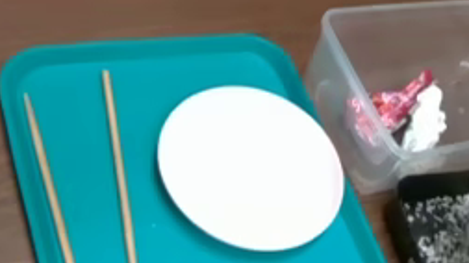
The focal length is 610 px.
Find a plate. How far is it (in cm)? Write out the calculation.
Location: (249, 165)
Endpoints: (183, 101), (318, 236)
Apparent size = sqrt((318 - 183)^2 + (236 - 101)^2) = 191 px
Physical size: about 18.4 cm
Depth = focal length * physical size / apparent size = 610 * 18.4 / 191 = 58.8 cm
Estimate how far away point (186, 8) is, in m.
0.679
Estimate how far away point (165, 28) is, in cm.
65.3
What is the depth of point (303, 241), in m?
0.567
